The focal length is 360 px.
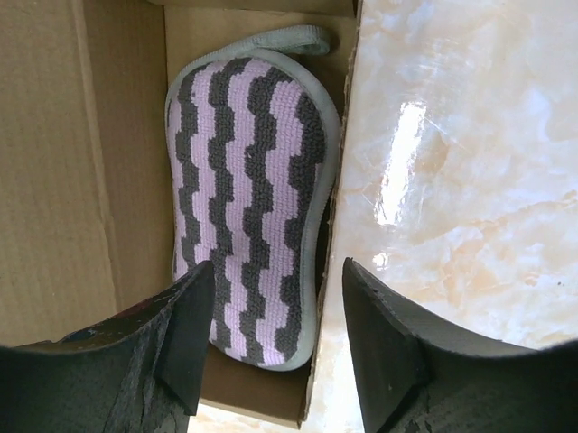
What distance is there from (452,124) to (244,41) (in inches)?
4.23

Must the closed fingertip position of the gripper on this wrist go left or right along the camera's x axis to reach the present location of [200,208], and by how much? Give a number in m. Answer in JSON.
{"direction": "left", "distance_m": 0.038}

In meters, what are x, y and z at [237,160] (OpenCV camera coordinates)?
(-0.022, -0.025, 0.152)

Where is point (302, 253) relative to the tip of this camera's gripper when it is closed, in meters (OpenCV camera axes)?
(0.010, -0.005, 0.005)

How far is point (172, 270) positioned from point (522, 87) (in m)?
0.205

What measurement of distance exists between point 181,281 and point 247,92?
79mm

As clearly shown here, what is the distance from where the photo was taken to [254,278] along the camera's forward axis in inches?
6.46

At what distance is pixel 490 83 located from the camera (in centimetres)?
16.8

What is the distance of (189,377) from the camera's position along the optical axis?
4.24 inches

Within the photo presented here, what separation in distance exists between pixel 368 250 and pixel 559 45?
0.434 ft

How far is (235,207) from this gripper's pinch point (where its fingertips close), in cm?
3.4

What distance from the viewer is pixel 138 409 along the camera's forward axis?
0.236 feet

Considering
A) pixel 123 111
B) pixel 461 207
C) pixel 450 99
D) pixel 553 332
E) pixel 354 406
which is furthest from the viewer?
pixel 354 406

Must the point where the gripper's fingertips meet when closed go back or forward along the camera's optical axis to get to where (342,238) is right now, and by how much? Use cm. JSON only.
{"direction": "forward", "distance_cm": 5.2}

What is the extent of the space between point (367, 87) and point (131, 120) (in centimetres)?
11.0

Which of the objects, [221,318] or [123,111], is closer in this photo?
[123,111]

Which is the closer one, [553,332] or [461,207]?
[461,207]

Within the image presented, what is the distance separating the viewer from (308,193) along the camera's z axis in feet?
0.480

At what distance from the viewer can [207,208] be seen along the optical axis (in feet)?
0.541

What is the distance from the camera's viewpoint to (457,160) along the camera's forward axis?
0.596 ft

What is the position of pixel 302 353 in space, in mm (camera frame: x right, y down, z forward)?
(7, 63, 166)

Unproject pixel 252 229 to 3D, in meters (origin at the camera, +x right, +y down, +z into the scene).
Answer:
(-0.016, 0.005, 0.159)

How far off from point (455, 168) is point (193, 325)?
15.0cm

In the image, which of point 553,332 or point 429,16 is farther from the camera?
point 553,332

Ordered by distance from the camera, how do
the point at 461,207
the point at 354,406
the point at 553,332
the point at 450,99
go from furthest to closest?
1. the point at 354,406
2. the point at 553,332
3. the point at 461,207
4. the point at 450,99

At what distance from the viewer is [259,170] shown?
14.9 centimetres

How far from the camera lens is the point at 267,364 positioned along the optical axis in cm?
17.4
